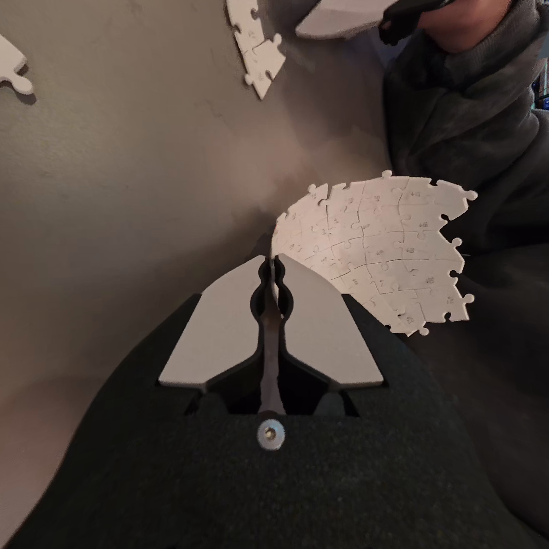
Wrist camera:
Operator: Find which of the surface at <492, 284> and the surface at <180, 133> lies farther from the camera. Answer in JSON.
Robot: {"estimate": "surface at <492, 284>"}
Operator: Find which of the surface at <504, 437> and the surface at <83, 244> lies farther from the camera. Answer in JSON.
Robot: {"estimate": "surface at <504, 437>"}
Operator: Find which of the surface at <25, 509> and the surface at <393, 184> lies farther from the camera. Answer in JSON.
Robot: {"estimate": "surface at <393, 184>"}
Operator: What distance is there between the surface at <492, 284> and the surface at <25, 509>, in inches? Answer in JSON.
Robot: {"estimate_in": 15.0}
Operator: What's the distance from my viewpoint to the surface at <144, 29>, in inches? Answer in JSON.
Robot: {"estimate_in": 4.5}
